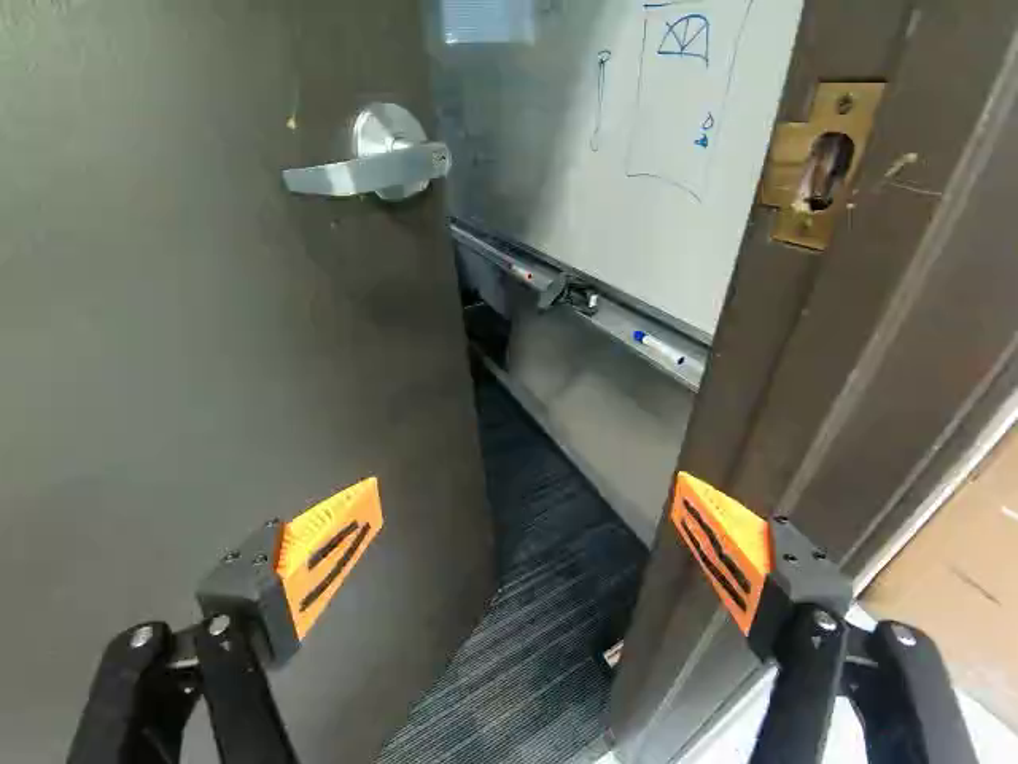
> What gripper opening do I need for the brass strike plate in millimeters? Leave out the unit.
44
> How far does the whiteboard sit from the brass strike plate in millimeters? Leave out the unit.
471
